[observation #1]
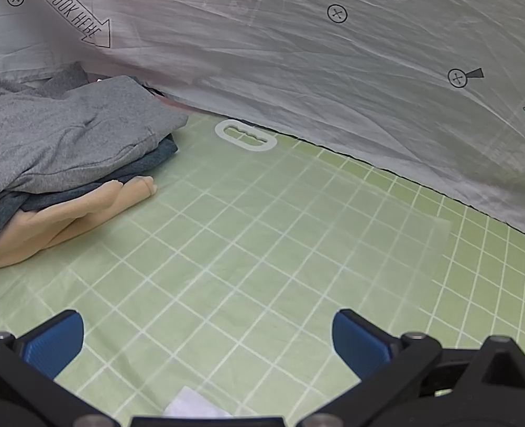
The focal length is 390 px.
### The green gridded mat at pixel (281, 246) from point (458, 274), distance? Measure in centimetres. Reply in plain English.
Around 21.7 centimeters.

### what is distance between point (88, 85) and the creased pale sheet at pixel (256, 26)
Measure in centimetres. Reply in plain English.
27.5 centimeters

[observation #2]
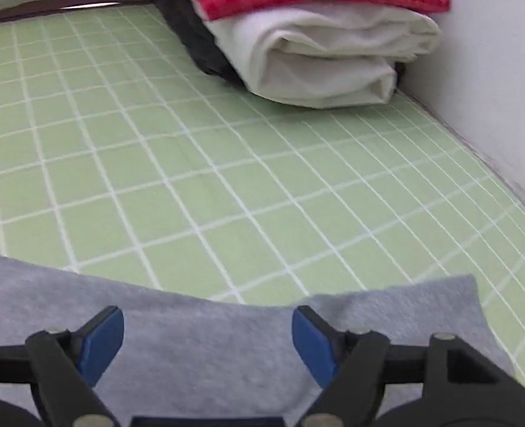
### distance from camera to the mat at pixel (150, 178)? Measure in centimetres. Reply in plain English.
It's 25.6 centimeters away.

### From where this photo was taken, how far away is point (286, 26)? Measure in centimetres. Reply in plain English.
Roughly 26.6 centimeters from the viewpoint.

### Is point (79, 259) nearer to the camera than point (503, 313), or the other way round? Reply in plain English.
Point (79, 259) is closest.

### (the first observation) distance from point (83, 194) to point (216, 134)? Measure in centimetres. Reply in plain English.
Best guess: 23.9 centimeters.

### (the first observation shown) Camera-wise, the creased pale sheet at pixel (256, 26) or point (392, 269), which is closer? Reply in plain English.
Point (392, 269).

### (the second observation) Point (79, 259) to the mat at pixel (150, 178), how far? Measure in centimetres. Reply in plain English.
8.0 centimeters or so.

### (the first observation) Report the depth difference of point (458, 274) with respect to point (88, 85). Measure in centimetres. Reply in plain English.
About -12.1 centimeters.

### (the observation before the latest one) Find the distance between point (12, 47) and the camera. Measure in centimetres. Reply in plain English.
Its depth is about 49.8 centimeters.

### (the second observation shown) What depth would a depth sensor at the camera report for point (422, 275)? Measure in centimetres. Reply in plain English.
25.8 centimeters, roughly.

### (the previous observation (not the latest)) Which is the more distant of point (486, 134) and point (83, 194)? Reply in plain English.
Point (486, 134) is the farther one.

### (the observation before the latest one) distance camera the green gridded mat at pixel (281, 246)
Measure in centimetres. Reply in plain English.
About 42.7 centimeters.

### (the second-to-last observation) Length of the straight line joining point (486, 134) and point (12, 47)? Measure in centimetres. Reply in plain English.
Straight line: 73.6 centimeters.

